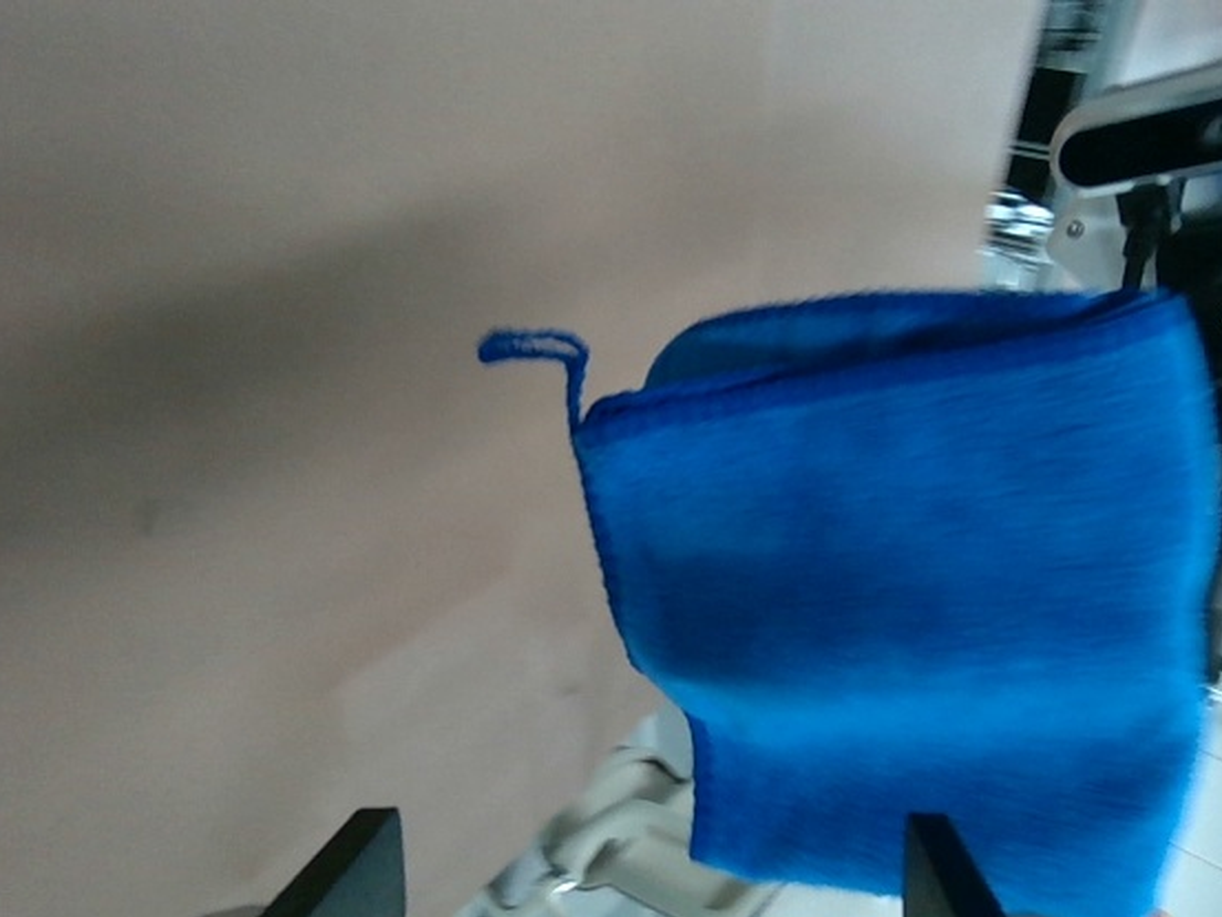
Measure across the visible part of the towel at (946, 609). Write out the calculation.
Physical size ≈ 11.4 cm
Endpoints: (611, 609), (1205, 609)
Apparent size = 1205 − 611 = 594 px
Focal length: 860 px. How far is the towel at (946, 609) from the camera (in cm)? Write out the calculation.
Distance = focal length × physical size / apparent size = 860 × 11.4 / 594 = 16.5 cm
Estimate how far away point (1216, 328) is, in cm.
25.5
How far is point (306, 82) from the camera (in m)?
0.415
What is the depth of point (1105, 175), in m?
0.254
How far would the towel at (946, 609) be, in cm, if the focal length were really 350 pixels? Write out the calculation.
Distance = focal length × physical size / apparent size = 350 × 11.4 / 594 = 6.7 cm
